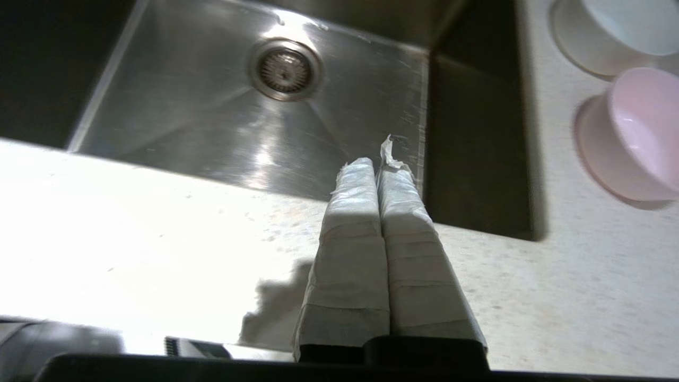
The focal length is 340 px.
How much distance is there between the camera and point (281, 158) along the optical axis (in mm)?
494

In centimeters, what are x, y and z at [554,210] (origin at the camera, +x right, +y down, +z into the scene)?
(17.0, 1.4, 26.9)

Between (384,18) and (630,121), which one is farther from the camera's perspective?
(384,18)

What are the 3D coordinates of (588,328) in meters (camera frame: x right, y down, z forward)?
(0.173, 0.094, 0.236)

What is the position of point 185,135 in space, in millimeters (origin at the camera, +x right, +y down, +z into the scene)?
(-218, -81, 480)

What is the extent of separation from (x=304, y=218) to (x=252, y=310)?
0.06 m

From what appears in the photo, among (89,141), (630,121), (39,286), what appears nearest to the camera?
(39,286)

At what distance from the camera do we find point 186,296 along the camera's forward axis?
0.631 ft

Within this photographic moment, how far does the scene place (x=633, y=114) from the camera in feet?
1.00

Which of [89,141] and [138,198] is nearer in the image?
[138,198]

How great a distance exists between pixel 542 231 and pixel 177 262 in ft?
0.85

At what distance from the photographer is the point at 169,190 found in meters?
0.21

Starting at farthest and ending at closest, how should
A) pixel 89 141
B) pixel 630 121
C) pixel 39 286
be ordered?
pixel 89 141
pixel 630 121
pixel 39 286

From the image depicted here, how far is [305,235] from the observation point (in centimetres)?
21.7

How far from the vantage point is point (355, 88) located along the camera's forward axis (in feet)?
1.85

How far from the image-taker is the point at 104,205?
200mm

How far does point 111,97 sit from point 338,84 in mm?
332

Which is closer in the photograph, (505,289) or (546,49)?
(505,289)

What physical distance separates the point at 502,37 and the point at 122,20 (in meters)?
0.53

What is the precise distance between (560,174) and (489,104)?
137mm

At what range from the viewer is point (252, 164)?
0.48 meters

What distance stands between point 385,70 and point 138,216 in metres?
0.49

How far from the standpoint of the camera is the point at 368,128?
21.32 inches
